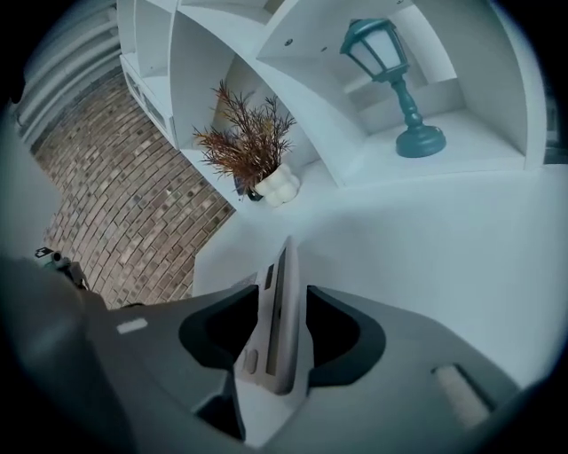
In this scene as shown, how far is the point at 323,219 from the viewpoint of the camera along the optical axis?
18.1cm

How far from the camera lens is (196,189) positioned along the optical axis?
2.496 feet

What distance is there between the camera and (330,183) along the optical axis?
24.9 cm

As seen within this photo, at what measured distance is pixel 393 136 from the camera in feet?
0.651

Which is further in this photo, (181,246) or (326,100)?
(181,246)

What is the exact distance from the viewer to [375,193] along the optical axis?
14.4 cm

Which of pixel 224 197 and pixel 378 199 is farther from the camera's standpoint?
pixel 224 197

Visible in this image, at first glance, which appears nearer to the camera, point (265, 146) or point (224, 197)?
point (265, 146)

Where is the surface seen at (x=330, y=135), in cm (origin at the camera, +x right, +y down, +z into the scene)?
(7.6, -14.6, 19.3)

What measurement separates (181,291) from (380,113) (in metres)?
1.245

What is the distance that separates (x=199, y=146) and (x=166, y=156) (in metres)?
0.257

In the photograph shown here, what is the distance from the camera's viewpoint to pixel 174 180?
679mm

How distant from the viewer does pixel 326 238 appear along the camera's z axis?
15.2 centimetres

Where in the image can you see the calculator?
(281,266)

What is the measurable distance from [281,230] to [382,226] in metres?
0.158

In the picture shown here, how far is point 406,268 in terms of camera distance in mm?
74

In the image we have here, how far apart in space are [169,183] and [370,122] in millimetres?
1009

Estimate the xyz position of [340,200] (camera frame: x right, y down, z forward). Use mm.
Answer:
(81, -33, 187)
